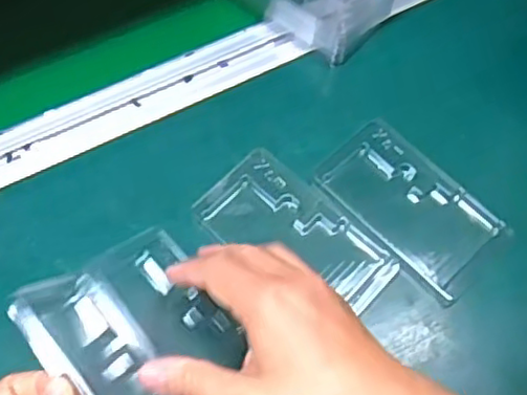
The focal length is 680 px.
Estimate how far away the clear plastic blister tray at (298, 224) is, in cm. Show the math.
Endpoints: (219, 179), (375, 300)
True size ≈ 13.0 cm
Size in the image = √((375 - 219)² + (300 - 179)²) = 197 px
Depth = focal length · true size / size in the image = 680 · 13.0 / 197 = 44.9 cm
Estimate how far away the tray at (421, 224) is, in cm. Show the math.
Endpoints: (344, 144), (471, 261)
True size ≈ 11.8 cm
Size in the image = √((471 - 344)² + (261 - 144)²) = 173 px
Depth = focal length · true size / size in the image = 680 · 11.8 / 173 = 46.4 cm
